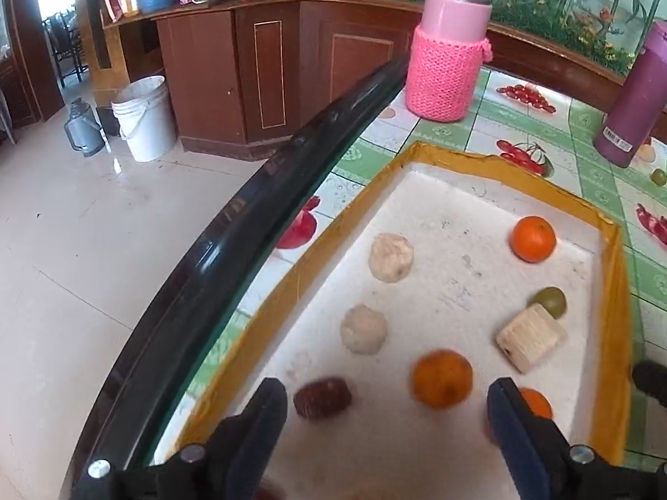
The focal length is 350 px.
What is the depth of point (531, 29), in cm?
83.5
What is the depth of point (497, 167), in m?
0.252
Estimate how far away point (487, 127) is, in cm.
36.4
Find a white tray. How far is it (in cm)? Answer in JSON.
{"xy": [616, 292], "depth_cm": 20.4}
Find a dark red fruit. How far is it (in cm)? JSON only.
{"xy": [324, 399], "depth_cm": 16.3}
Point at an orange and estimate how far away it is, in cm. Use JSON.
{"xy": [442, 378], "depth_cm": 16.7}
